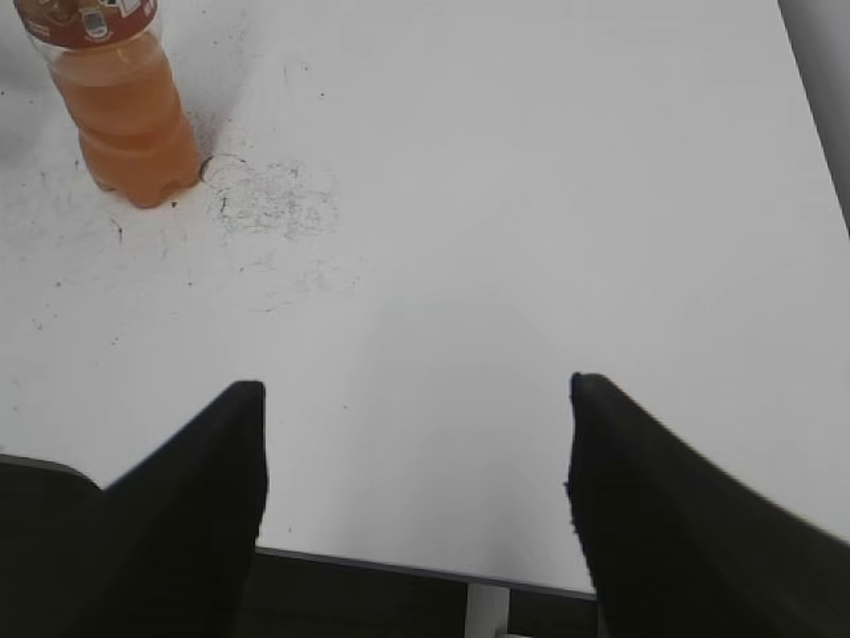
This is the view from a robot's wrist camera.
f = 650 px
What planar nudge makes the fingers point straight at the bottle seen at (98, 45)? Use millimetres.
137 millimeters left and 53 millimeters up should do it.
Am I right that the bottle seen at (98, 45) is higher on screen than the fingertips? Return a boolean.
True.
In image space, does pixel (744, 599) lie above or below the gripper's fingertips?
In the camera image, pixel (744, 599) is below the gripper's fingertips.
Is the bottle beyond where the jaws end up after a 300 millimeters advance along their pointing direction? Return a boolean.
false
